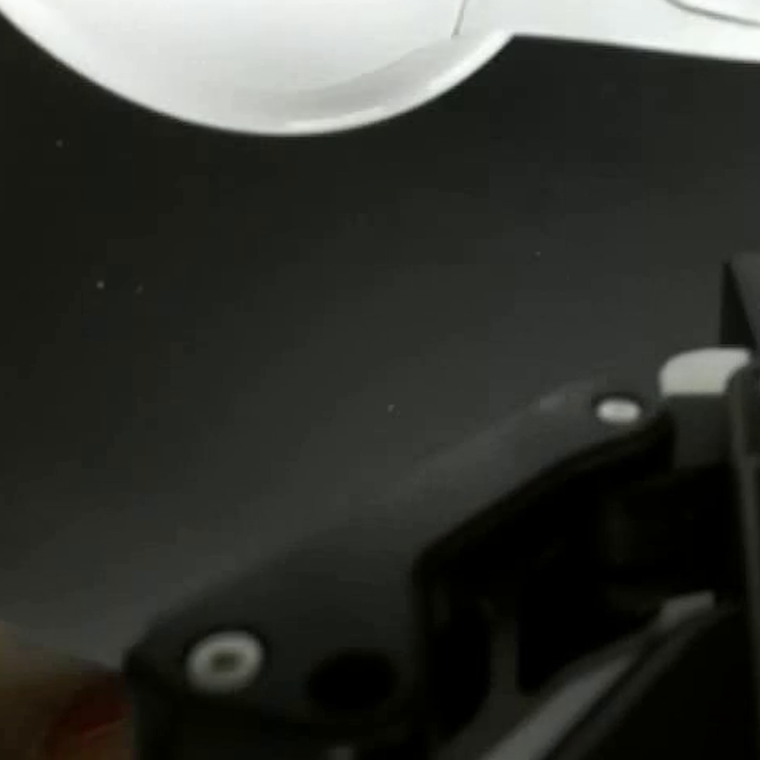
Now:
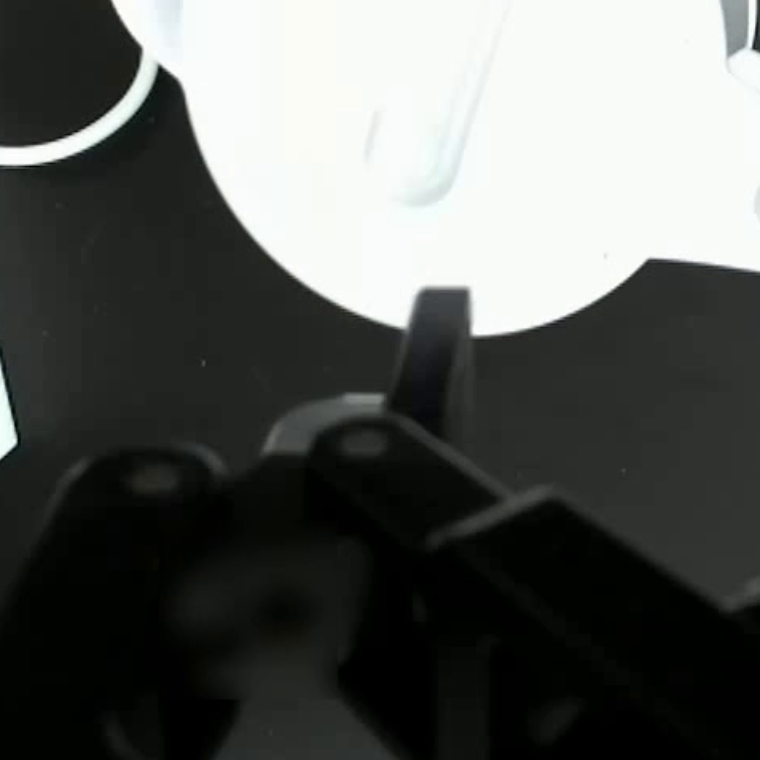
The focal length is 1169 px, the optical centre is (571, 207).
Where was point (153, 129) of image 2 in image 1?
out of view
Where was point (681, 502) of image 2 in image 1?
[601, 289]
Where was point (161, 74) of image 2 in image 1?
out of view
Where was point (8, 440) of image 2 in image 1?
out of view
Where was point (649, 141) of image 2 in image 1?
out of view
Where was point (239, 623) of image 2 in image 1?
on the gripper
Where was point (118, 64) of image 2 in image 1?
out of view
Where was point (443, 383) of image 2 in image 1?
on the gripper
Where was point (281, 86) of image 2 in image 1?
out of view
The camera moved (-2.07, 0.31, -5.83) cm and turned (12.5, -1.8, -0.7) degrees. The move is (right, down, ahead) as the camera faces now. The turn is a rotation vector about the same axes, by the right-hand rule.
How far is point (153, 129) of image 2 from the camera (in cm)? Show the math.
Same point in image 1: out of view, so can't triangulate
Depth by eye ≈ 46.1 cm
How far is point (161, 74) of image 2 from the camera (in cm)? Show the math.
Same point in image 1: out of view, so can't triangulate
Depth by eye ≈ 45.5 cm
